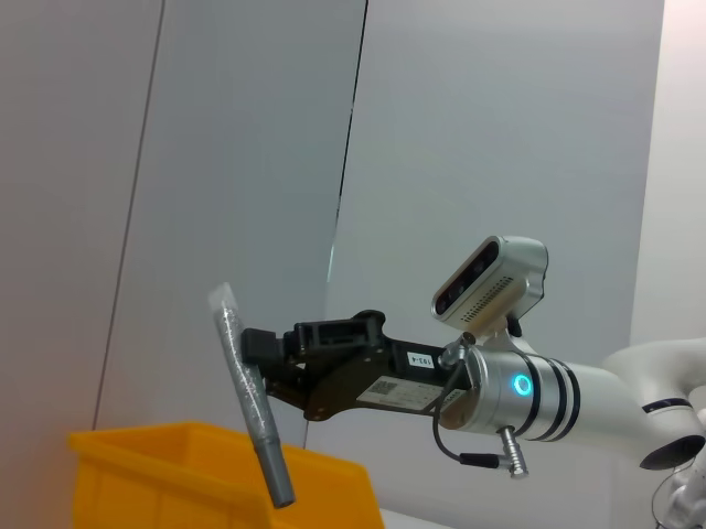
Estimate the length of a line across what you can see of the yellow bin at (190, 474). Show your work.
True span ≈ 21.8 cm
Edge pixels: (78, 476), (367, 476)
Apparent span = 367 − 78 = 289 px
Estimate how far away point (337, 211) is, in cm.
97.4
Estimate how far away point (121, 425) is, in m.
0.617
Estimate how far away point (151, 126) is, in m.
0.614
